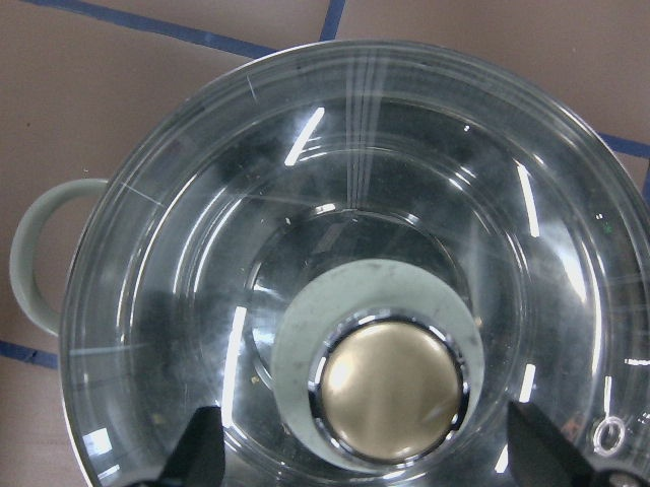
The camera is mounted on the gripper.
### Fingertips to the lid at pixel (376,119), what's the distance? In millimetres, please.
125 millimetres

